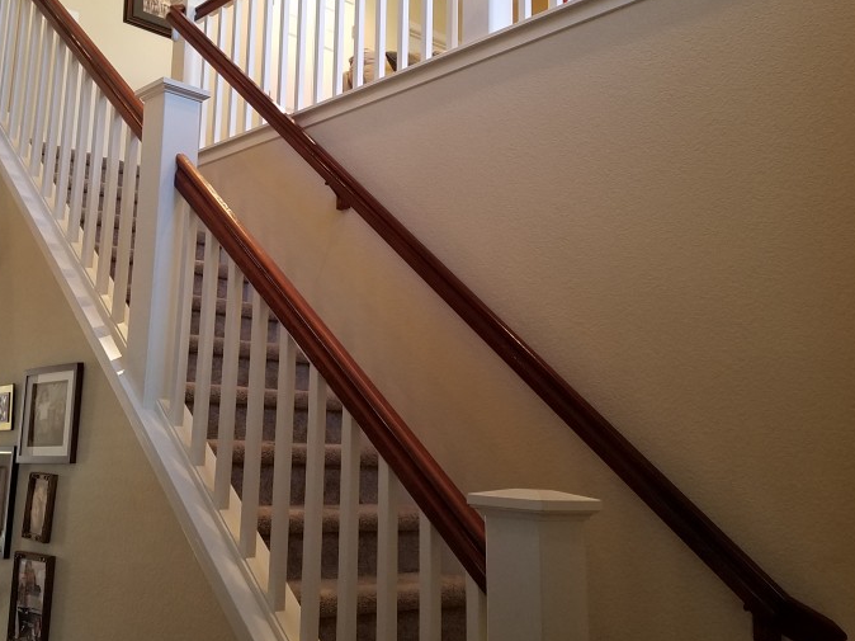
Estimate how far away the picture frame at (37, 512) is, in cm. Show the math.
Opposite edges: (44, 472), (35, 542)
Physical size: about 23.0 cm
Size in the image = sqrt((44 - 35)^2 + (542 - 472)^2) = 71 px
Focal length: about 970 px
Depth = focal length * physical size / size in the image = 970 * 23.0 / 71 = 314.2 cm
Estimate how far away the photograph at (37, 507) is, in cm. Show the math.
Opposite edges: (44, 472), (35, 542)
Physical size: about 23.0 cm
Size in the image = sqrt((44 - 35)^2 + (542 - 472)^2) = 71 px
Depth = focal length * physical size / size in the image = 970 * 23.0 / 71 = 314.2 cm
